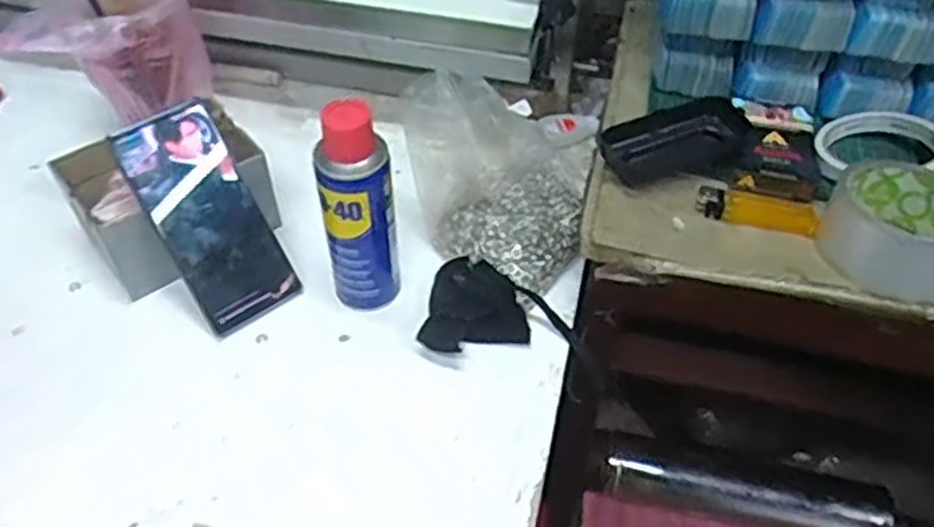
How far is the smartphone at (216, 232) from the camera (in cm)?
57.6
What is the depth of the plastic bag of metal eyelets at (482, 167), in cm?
61.6
